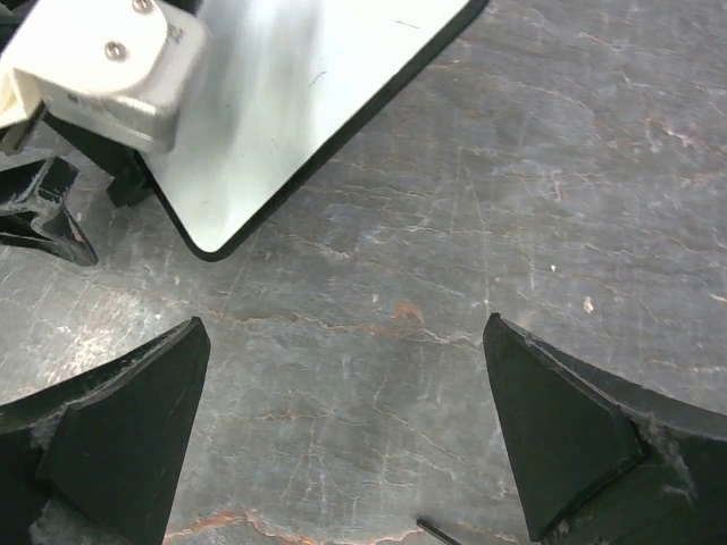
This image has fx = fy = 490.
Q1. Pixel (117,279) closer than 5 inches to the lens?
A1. No

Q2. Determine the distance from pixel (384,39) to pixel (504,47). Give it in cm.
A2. They're about 19.8 centimeters apart.

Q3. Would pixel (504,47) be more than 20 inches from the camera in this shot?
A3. No

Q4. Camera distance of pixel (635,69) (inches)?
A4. Somewhere near 14.5 inches.

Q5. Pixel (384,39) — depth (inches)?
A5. Somewhere near 7.7 inches.

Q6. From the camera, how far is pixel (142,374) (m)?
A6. Pixel (142,374) sits about 0.102 meters away.

